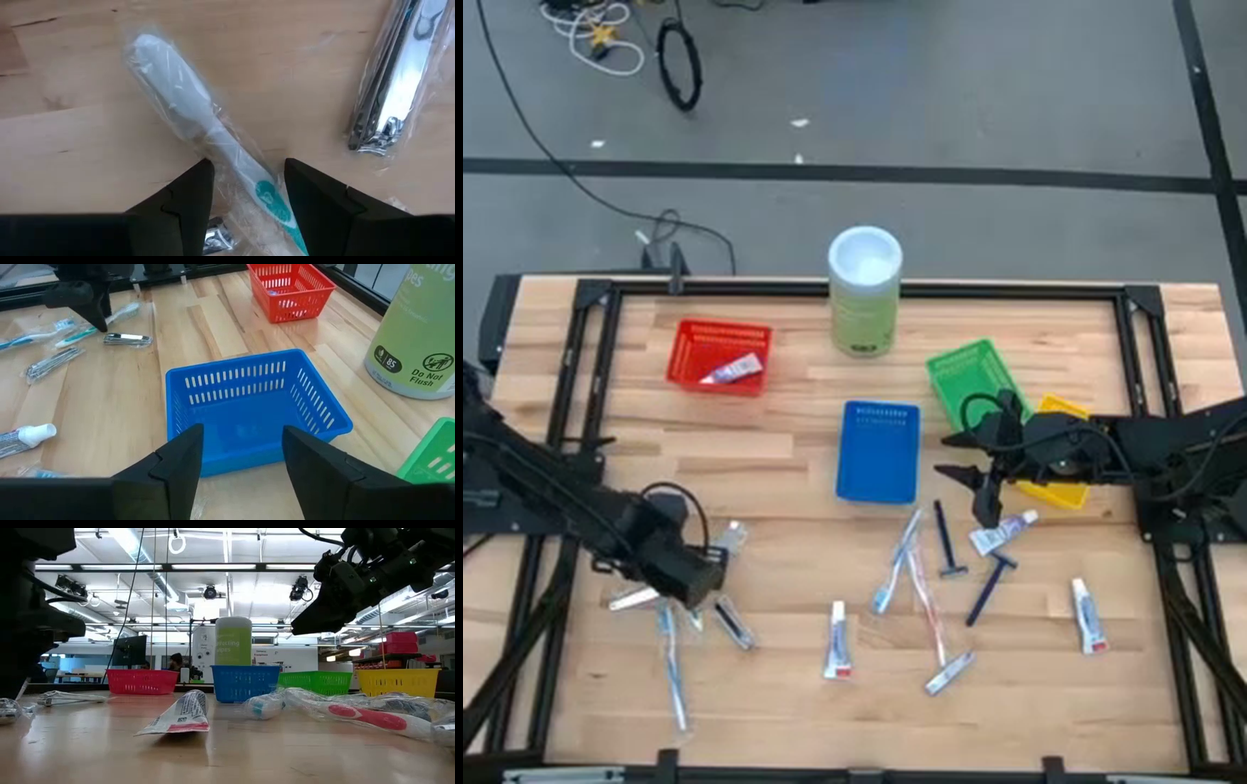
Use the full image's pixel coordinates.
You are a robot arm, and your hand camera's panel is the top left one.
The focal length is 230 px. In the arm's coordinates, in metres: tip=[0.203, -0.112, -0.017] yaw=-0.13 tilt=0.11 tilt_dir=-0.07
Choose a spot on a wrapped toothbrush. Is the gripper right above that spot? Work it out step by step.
Wrapped toothbrush: pixel (203, 135)
Where the gripper would land: (250, 169)
Error right in the image ≈ -0.022 m
Error up in the image ≈ 0.019 m
Image right, in the arm's axes = (cos(yaw), sin(yaw)) = (cos(-0.13), sin(-0.13)) = (0.992, -0.130)
Image up, in the arm's axes = (-sin(yaw), cos(yaw)) = (0.130, 0.992)
Move = error right × image right + error up × image up = -0.022 × (0.992, -0.130) + 0.019 × (0.130, 0.992) = (-0.019, 0.022) m
Target = tip + move = (0.203, -0.112) + (-0.019, 0.022) = (0.184, -0.090) m
Distance to move = √((-0.019)² + 0.022²) = 0.029 m
Lined up (within 0.02 m)? 0.029 ≥ 0.02, so no
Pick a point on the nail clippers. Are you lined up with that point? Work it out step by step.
Nail clippers: pixel (398, 78)
Where the gripper would land: (250, 169)
Error right in the image ≈ 0.057 m
Error up in the image ≈ 0.044 m
Image right, in the arm's axes = (cos(yaw), sin(yaw)) = (cos(-0.13), sin(-0.13)) = (0.992, -0.130)
Image up, in the arm's axes = (-sin(yaw), cos(yaw)) = (0.130, 0.992)
Move = error right × image right + error up × image up = 0.057 × (0.992, -0.130) + 0.044 × (0.130, 0.992) = (0.062, 0.036) m
Target = tip + move = (0.203, -0.112) + (0.062, 0.036) = (0.265, -0.076) m
Distance to move = √(0.062² + 0.036²) = 0.072 m
Lined up (within 0.02 m)? 0.072 ≥ 0.02, so no
